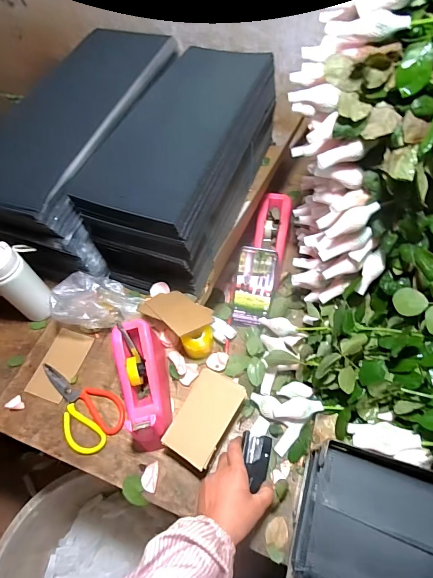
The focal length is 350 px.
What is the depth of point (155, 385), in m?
0.578
